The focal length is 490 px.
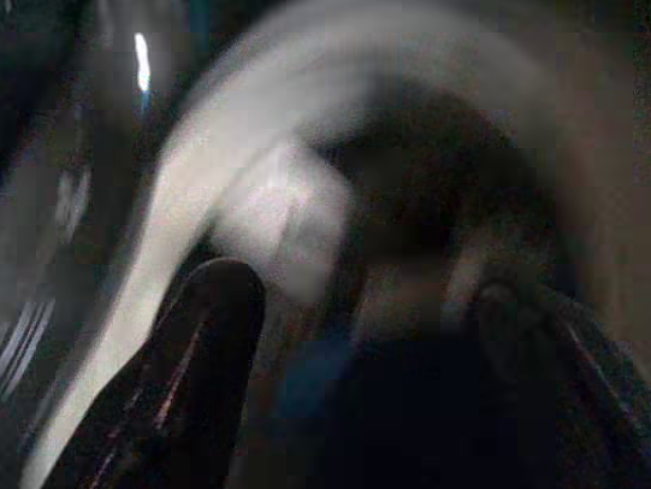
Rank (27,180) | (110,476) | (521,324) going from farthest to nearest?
1. (27,180)
2. (521,324)
3. (110,476)

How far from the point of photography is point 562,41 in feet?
0.783

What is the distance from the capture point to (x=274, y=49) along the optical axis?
0.373 m

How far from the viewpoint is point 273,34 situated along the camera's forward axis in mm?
363

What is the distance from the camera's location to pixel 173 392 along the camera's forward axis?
2.56 inches

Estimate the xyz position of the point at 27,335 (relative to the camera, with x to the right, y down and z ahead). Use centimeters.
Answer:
(-19.0, 5.8, 31.1)

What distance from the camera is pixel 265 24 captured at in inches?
14.05

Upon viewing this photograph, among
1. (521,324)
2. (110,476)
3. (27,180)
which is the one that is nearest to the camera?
(110,476)

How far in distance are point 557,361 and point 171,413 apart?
0.180 ft

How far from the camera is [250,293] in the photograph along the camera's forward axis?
0.299ft

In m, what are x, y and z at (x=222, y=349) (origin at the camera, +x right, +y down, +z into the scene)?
(-0.016, 0.017, 0.077)

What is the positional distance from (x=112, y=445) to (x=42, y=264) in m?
0.294

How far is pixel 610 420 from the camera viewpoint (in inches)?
2.41

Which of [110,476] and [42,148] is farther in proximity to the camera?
[42,148]

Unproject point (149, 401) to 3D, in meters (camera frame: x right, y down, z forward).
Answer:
(-0.023, 0.021, 0.064)

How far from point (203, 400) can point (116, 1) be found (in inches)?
12.86

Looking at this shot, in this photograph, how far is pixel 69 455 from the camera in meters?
0.060

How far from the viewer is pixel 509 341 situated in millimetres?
87

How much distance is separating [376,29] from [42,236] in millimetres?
258

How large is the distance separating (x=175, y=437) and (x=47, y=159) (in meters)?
0.296
